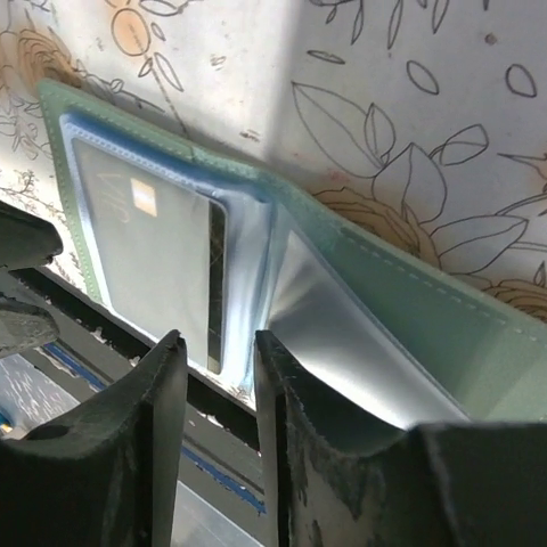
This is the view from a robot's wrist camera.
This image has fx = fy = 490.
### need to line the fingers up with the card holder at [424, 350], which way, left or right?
Right

